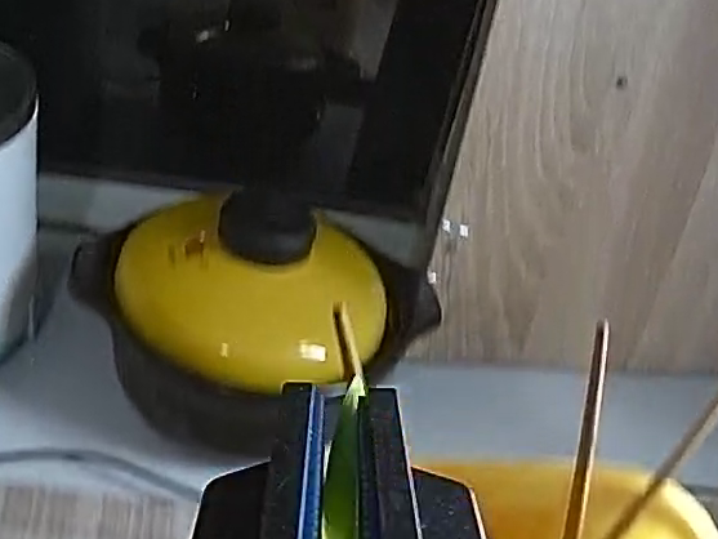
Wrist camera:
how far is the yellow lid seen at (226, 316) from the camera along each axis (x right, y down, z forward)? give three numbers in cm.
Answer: [-5.1, 5.0, 37.1]
